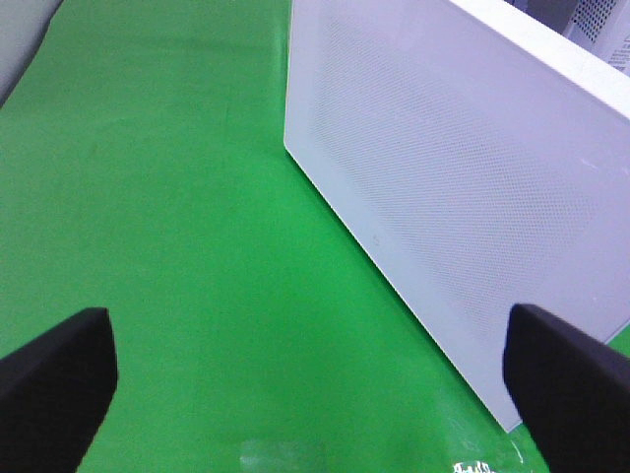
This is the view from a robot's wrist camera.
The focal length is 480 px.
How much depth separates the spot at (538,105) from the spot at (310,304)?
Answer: approx. 178 mm
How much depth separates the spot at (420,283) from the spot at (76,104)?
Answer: approx. 206 mm
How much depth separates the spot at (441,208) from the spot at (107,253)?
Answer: approx. 116 mm
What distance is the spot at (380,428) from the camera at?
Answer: approx. 339 mm
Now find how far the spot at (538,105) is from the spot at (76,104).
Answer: approx. 520 mm
